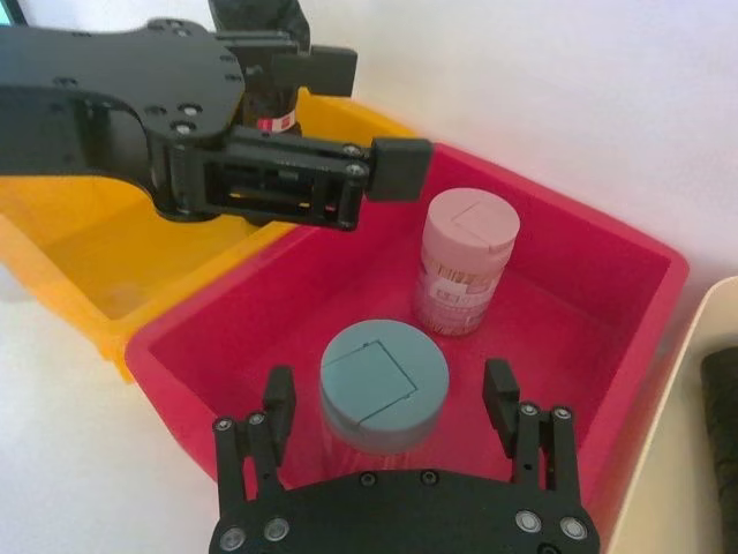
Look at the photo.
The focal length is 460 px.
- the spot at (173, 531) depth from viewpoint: 207 millimetres
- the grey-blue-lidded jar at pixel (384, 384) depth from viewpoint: 169 millimetres
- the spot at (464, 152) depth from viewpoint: 319 millimetres
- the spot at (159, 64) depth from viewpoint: 129 millimetres
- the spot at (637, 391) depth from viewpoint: 191 millimetres
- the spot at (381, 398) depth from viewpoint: 166 millimetres
